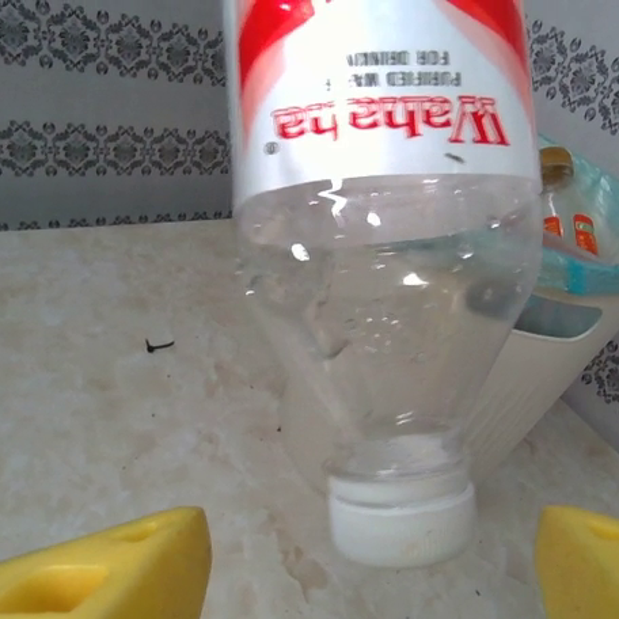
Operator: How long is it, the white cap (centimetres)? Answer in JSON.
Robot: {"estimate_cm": 2.8}
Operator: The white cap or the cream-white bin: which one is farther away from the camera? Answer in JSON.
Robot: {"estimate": "cream-white bin"}
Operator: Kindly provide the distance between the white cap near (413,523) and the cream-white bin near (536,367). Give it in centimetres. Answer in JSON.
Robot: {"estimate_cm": 26.7}
